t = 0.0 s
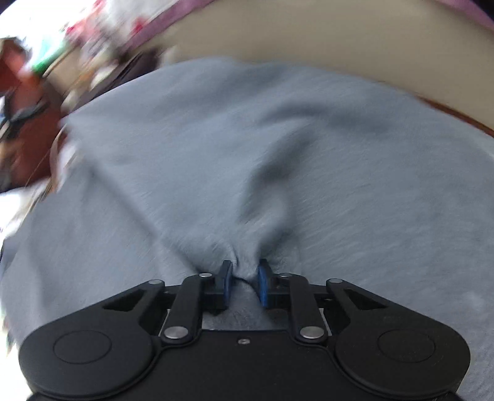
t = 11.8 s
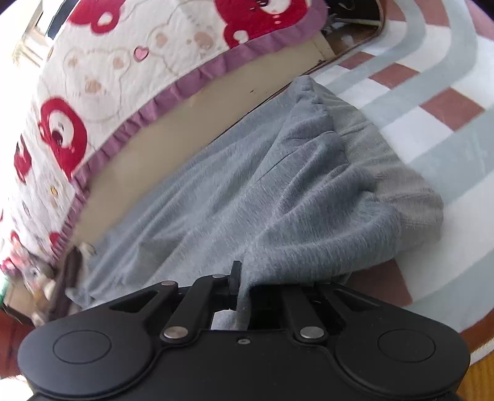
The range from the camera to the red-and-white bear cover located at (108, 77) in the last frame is 15.5 inches.
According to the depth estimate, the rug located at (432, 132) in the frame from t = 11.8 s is 6.9 inches from the camera.
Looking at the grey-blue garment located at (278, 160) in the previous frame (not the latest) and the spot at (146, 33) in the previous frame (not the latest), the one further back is the spot at (146, 33) in the previous frame (not the latest).
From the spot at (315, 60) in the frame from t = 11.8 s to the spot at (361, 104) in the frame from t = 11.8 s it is 9.7 inches.
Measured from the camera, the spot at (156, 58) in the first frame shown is 21.5 inches away.
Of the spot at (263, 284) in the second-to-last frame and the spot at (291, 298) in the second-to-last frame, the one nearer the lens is the spot at (291, 298) in the second-to-last frame.
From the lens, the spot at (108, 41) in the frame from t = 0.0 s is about 27.4 inches away.
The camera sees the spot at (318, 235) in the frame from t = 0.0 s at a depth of 5.9 inches.
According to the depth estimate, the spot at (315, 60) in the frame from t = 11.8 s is 16.9 inches from the camera.
